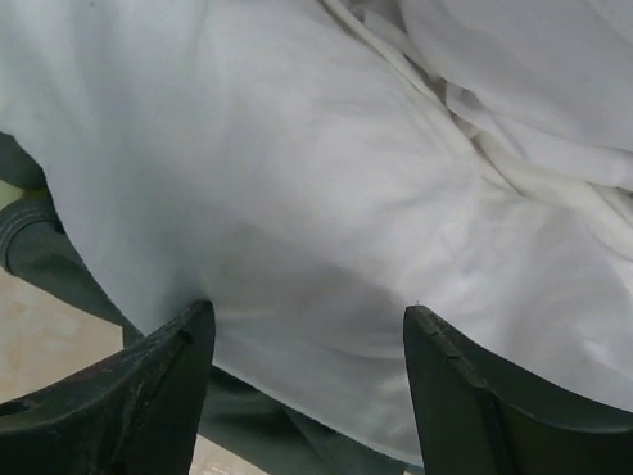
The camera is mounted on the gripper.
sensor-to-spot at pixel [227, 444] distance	180mm
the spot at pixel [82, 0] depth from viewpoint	136mm
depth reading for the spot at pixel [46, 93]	147mm
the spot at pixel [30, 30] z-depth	139mm
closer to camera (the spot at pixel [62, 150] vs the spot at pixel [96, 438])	the spot at pixel [96, 438]
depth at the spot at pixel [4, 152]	173mm
